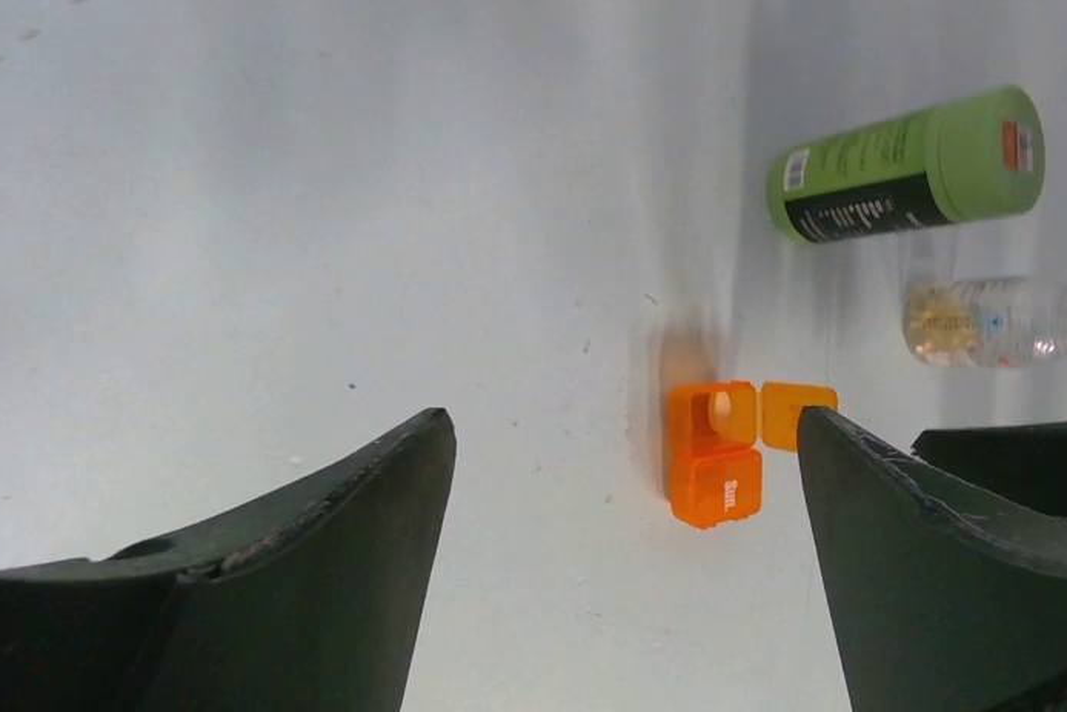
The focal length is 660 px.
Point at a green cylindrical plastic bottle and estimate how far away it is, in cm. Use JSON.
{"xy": [941, 166], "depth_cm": 25.2}
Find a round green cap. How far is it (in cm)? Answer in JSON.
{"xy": [987, 131], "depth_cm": 24.1}
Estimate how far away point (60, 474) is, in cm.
16.7
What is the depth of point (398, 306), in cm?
21.8
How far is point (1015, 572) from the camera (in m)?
0.065
